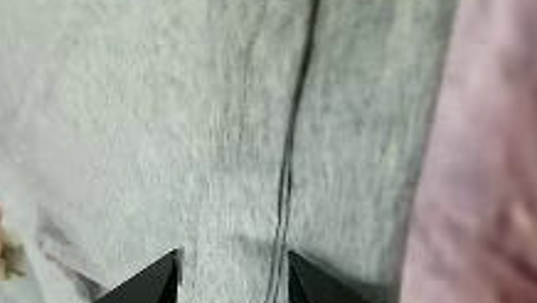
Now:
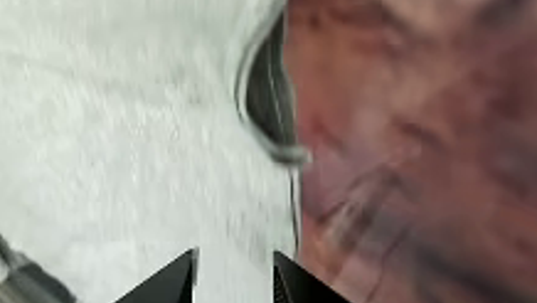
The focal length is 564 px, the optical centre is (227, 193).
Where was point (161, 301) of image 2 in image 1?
on the gripper
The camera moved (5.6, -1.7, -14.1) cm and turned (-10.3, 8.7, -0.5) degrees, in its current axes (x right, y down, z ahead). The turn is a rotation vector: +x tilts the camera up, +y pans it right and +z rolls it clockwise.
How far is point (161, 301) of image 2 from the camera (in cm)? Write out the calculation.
Same point in image 1: it moves with the camera, so can't triangulate
Depth ~ 16.0 cm
